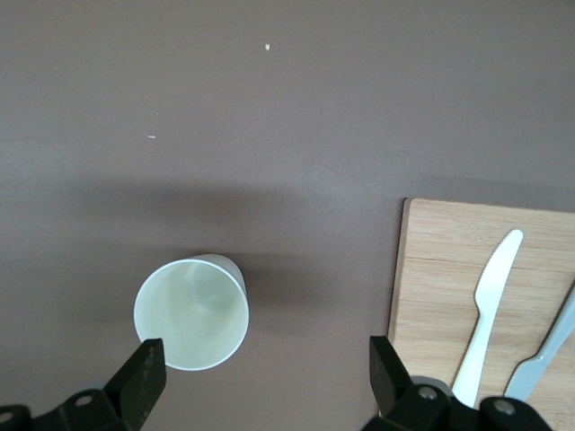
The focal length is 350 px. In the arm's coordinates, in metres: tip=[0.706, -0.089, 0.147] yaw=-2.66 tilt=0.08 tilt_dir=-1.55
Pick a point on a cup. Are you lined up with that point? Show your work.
Cup: at (190, 315)
Where the gripper would land: (270, 275)
Offset right in the image ≈ -0.067 m
Offset up in the image ≈ -0.028 m
Image right, in the arm's axes = (cos(yaw), sin(yaw)) = (cos(-2.66), sin(-2.66)) = (-0.886, -0.463)
Image up, in the arm's axes = (-sin(yaw), cos(yaw)) = (0.463, -0.886)
Move = offset right · image right + offset up · image up = -0.067 · (-0.886, -0.463) + (-0.028) · (0.463, -0.886) = (0.046, 0.056) m
New position = tip + move = (0.706, -0.089) + (0.046, 0.056) = (0.752, -0.033) m
Length of the move = √(0.046² + 0.056²) = 0.072 m
Lined up (within 0.02 m)? 0.072 ≥ 0.02, so no
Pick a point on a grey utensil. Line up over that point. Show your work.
Grey utensil: at (548, 359)
Where the gripper would land: (270, 275)
Offset right in the image ≈ 0.248 m
Offset up in the image ≈ -0.078 m
Image right, in the arm's axes = (cos(yaw), sin(yaw)) = (cos(-2.66), sin(-2.66)) = (-0.886, -0.463)
Image up, in the arm's axes = (-sin(yaw), cos(yaw)) = (0.463, -0.886)
Move = offset right · image right + offset up · image up = 0.248 · (-0.886, -0.463) + (-0.078) · (0.463, -0.886) = (-0.256, -0.046) m
New position = tip + move = (0.706, -0.089) + (-0.256, -0.046) = (0.450, -0.135) m
Length of the move = √((-0.256)² + (-0.046)²) = 0.260 m
Lined up already (within 0.02 m)? 0.260 ≥ 0.02, so no
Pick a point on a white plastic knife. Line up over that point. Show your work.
White plastic knife: at (485, 296)
Where the gripper would land: (270, 275)
Offset right in the image ≈ 0.188 m
Offset up in the image ≈ -0.018 m
Image right, in the arm's axes = (cos(yaw), sin(yaw)) = (cos(-2.66), sin(-2.66)) = (-0.886, -0.463)
Image up, in the arm's axes = (-sin(yaw), cos(yaw)) = (0.463, -0.886)
Move = offset right · image right + offset up · image up = 0.188 · (-0.886, -0.463) + (-0.018) · (0.463, -0.886) = (-0.175, -0.071) m
New position = tip + move = (0.706, -0.089) + (-0.175, -0.071) = (0.531, -0.160) m
Length of the move = √((-0.175)² + (-0.071)²) = 0.189 m
Lined up already (within 0.02 m)? 0.189 ≥ 0.02, so no
